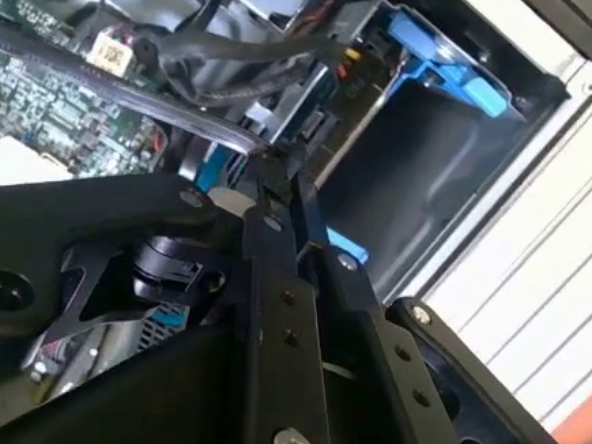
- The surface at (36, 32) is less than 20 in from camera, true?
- yes
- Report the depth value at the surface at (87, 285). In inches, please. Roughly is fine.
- 4 in
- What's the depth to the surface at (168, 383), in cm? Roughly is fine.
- 7 cm
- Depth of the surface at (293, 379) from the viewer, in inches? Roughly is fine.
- 3 in
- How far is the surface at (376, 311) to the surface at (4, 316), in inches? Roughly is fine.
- 3 in
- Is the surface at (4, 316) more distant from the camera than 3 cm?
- yes
